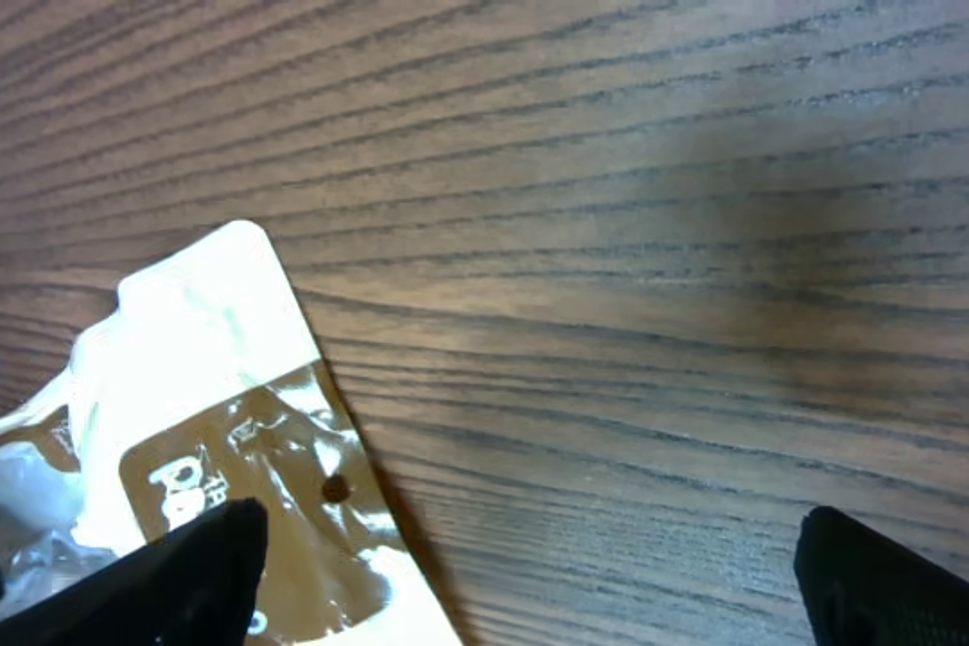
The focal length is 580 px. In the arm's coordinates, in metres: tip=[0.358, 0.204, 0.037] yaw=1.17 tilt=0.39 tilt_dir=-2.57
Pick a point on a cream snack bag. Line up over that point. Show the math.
Cream snack bag: at (187, 419)
Spot straight below the gripper: (596, 432)
Error right in the image ≈ -0.121 m
Error up in the image ≈ -0.011 m (measured in the arm's xy plane; from this camera angle, the point appears above the landing spot)
Image right, in the arm's axes = (cos(yaw), sin(yaw)) = (cos(1.17), sin(1.17)) = (0.390, 0.921)
Image up, in the arm's axes = (-sin(yaw), cos(yaw)) = (-0.921, 0.390)
Move = error right × image right + error up × image up = -0.121 × (0.390, 0.921) + (-0.011) × (-0.921, 0.390) = (-0.037, -0.116) m
New position = tip + move = (0.358, 0.204) + (-0.037, -0.116) = (0.321, 0.088) m
Length of the move = √((-0.037)² + (-0.116)²) = 0.122 m
Lined up already (within 0.02 m)? 0.122 ≥ 0.02, so no
